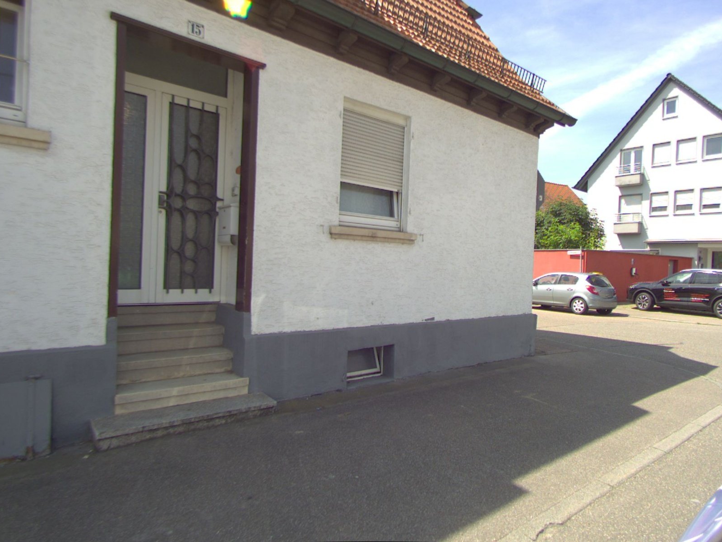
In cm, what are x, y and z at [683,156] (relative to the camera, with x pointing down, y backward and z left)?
(-616, -2449, -1804)

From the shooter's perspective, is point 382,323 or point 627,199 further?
point 627,199

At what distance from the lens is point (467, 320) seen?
6144mm

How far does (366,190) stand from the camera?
551 cm

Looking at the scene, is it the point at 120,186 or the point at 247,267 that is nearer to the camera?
the point at 120,186

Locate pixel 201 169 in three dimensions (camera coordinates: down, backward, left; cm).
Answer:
(-102, -471, 166)

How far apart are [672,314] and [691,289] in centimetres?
122

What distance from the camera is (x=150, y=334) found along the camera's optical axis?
4203 mm

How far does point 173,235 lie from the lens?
4596 mm

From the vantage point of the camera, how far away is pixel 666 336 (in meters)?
9.79

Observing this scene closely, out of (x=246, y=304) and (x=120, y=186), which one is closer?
(x=120, y=186)

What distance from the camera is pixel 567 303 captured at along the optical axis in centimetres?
1591

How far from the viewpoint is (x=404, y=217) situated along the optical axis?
5575 millimetres

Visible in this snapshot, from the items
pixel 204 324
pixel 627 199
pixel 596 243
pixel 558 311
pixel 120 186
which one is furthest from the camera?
pixel 627 199

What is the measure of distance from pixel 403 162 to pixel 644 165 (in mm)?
26622

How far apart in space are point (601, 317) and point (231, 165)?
42.3 feet

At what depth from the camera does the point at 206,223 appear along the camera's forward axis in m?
4.77

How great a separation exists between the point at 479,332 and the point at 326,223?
2.85 meters

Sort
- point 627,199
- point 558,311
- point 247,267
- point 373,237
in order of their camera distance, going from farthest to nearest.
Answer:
point 627,199 > point 558,311 > point 373,237 > point 247,267

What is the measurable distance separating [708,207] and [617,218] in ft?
15.4

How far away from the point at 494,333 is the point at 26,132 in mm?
5714

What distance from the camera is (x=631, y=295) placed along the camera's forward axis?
1763cm

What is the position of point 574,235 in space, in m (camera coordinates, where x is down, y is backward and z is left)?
(-1.58, -20.07, -9.68)
